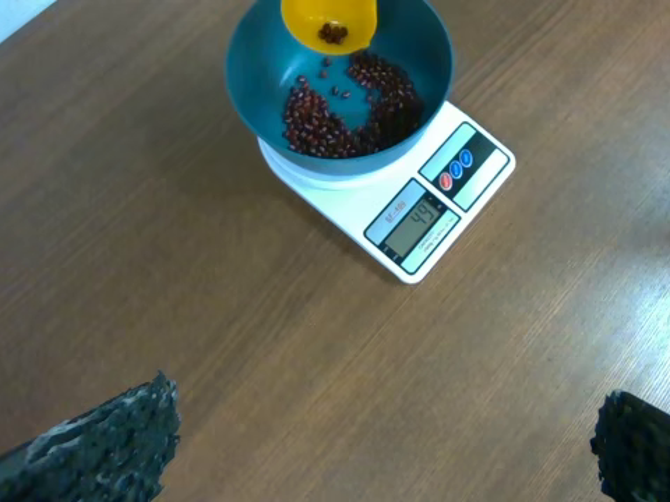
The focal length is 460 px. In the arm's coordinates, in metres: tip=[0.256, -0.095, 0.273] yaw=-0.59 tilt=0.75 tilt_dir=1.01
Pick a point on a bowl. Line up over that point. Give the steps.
Bowl: pixel (268, 57)
Spot straight below the gripper: (402, 393)
Offset right in the picture ≈ -0.111 m
Offset up in the picture ≈ 0.267 m
Picture right, in the arm's axes = (cos(yaw), sin(yaw)) = (cos(-0.59), sin(-0.59)) = (0.831, -0.556)
Picture up, in the arm's axes = (-sin(yaw), cos(yaw)) = (0.556, 0.831)
Move = offset right * picture right + offset up * picture up = -0.111 * (0.831, -0.556) + 0.267 * (0.556, 0.831) = (0.056, 0.284) m
Target = tip + move = (0.256, -0.095) + (0.056, 0.284) = (0.312, 0.189) m
Length of the move = sqrt(0.056^2 + 0.284^2) = 0.289 m
Lined up to begin with (within 0.02 m)? 0.289 >= 0.02, so no
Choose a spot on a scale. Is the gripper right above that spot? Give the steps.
Scale: pixel (404, 208)
Spot straight below the gripper: (402, 393)
Offset right in the picture ≈ 0.001 m
Offset up in the picture ≈ 0.153 m
Picture right, in the arm's axes = (cos(yaw), sin(yaw)) = (cos(-0.59), sin(-0.59)) = (0.831, -0.556)
Picture up, in the arm's axes = (-sin(yaw), cos(yaw)) = (0.556, 0.831)
Move = offset right * picture right + offset up * picture up = 0.001 * (0.831, -0.556) + 0.153 * (0.556, 0.831) = (0.086, 0.127) m
Target = tip + move = (0.256, -0.095) + (0.086, 0.127) = (0.342, 0.032) m
Length of the move = sqrt(0.086^2 + 0.127^2) = 0.153 m
Lined up (within 0.02 m)? 0.153 >= 0.02, so no
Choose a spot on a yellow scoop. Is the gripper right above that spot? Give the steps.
Yellow scoop: pixel (304, 23)
Spot straight below the gripper: (402, 393)
Offset right in the picture ≈ -0.067 m
Offset up in the picture ≈ 0.250 m
Picture right, in the arm's axes = (cos(yaw), sin(yaw)) = (cos(-0.59), sin(-0.59)) = (0.831, -0.556)
Picture up, in the arm's axes = (-sin(yaw), cos(yaw)) = (0.556, 0.831)
Move = offset right * picture right + offset up * picture up = -0.067 * (0.831, -0.556) + 0.250 * (0.556, 0.831) = (0.083, 0.245) m
Target = tip + move = (0.256, -0.095) + (0.083, 0.245) = (0.339, 0.150) m
Length of the move = sqrt(0.083^2 + 0.245^2) = 0.259 m
Lined up (within 0.02 m)? 0.259 >= 0.02, so no
